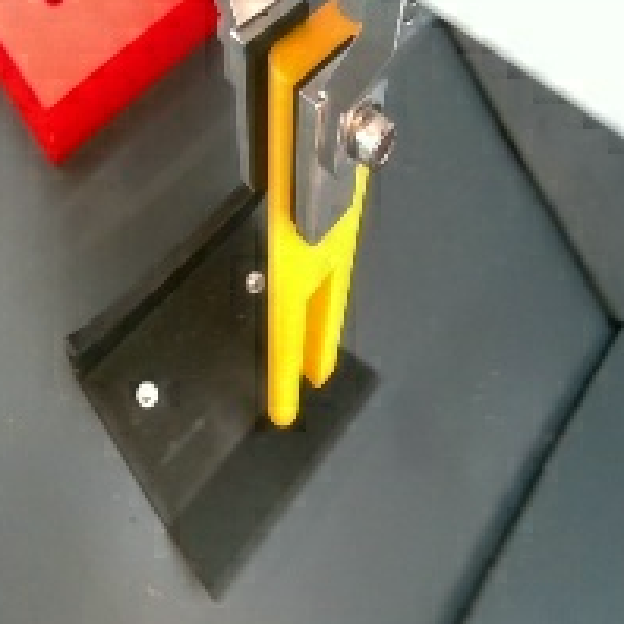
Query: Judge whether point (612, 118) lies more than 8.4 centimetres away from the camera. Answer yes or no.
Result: No.
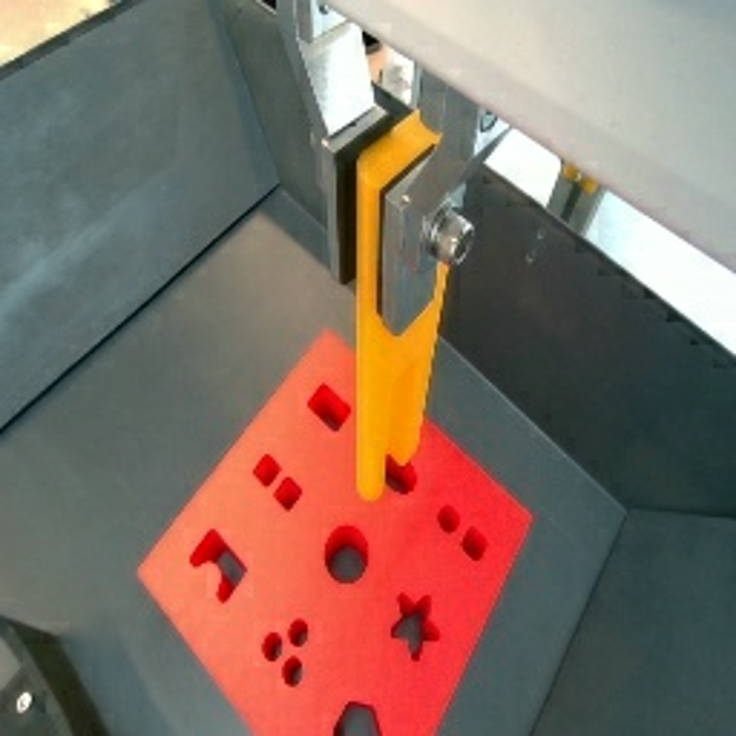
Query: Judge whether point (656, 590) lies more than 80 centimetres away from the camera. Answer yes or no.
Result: No.
